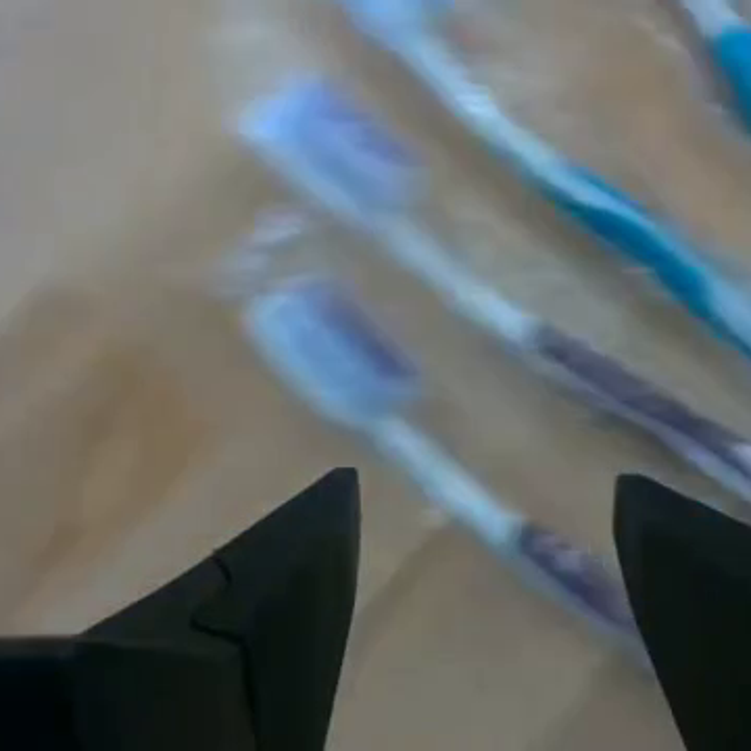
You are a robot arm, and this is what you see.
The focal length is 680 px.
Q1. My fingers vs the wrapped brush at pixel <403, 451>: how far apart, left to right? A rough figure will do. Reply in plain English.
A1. 0.02 m left, approximately.

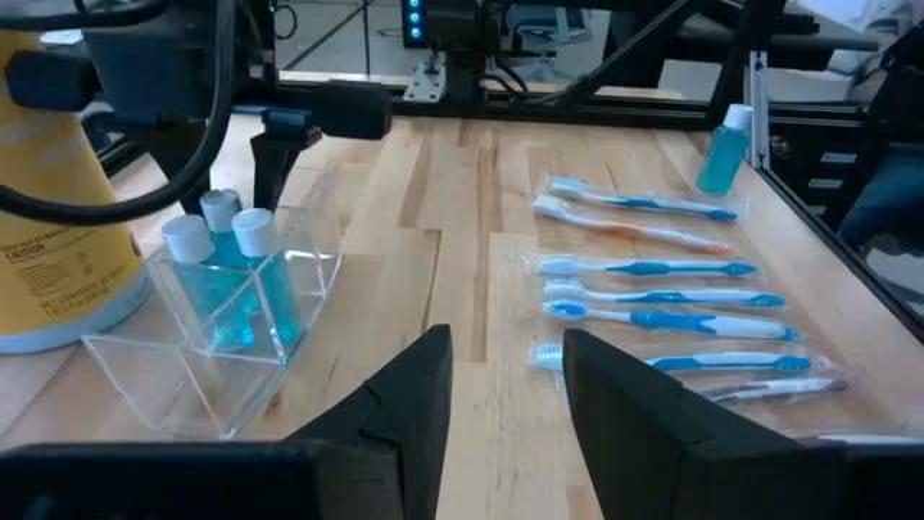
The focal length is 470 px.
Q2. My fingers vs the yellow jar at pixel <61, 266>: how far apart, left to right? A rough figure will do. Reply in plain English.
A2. 0.26 m left, approximately.

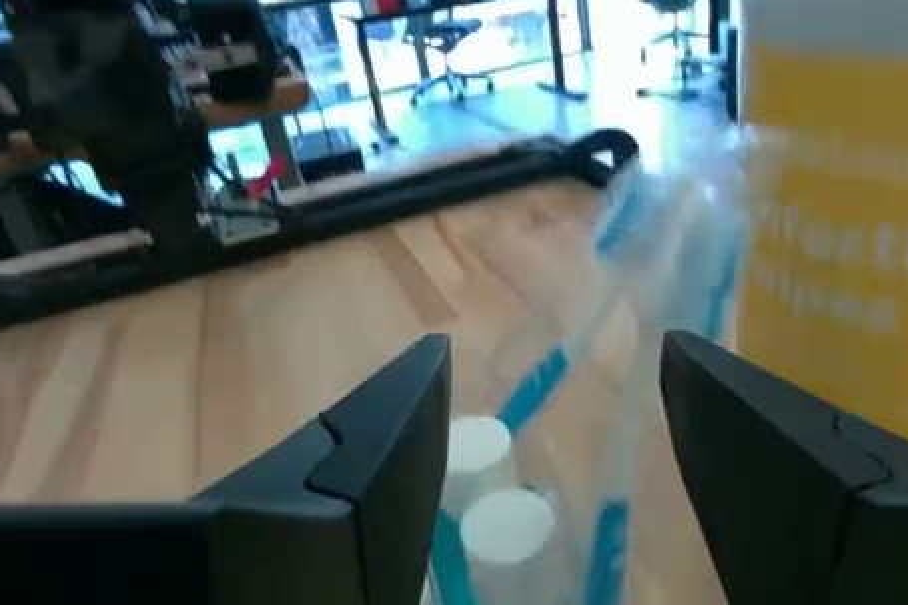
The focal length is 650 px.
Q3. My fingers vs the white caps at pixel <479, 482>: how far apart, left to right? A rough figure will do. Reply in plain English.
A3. 0.02 m left, approximately.

